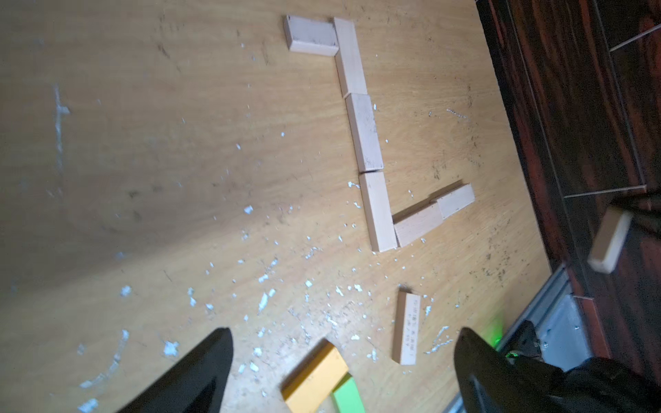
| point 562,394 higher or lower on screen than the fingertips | lower |
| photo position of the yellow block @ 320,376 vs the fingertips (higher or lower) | lower |
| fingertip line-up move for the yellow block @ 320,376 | left: 17 millimetres, down: 142 millimetres |
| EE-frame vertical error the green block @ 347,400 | down: 176 millimetres |
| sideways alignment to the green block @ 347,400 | right: 9 millimetres |
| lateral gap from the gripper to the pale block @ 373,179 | right: 42 millimetres |
